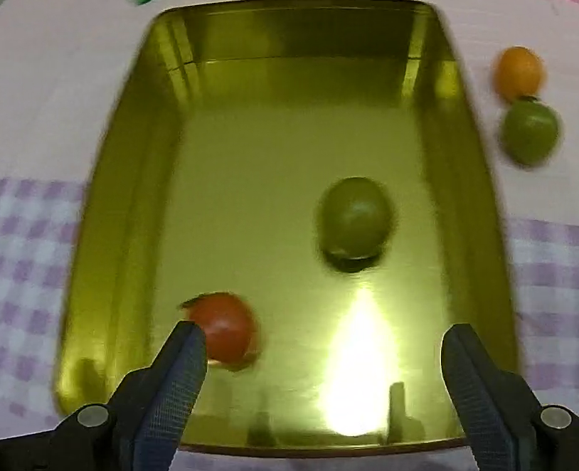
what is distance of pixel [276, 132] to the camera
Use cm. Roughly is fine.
about 24 cm
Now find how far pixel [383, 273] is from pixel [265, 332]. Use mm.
about 62 mm
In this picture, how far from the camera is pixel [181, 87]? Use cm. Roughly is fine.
about 26 cm
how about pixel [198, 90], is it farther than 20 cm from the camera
yes
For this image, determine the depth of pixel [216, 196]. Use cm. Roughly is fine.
about 23 cm
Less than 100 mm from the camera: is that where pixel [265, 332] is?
no
